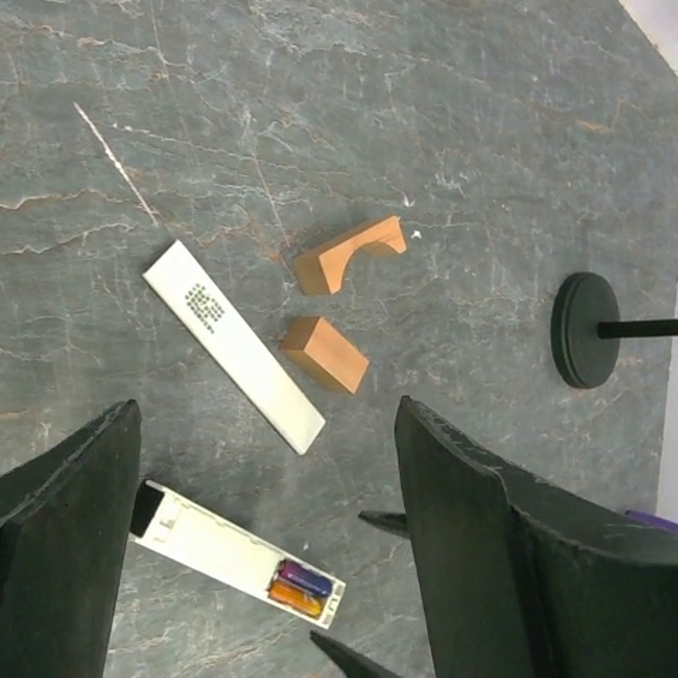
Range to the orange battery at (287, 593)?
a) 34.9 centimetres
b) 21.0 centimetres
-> a
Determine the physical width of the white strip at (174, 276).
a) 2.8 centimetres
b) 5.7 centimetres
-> a
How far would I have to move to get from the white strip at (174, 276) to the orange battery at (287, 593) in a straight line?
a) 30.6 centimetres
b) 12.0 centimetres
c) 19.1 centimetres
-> c
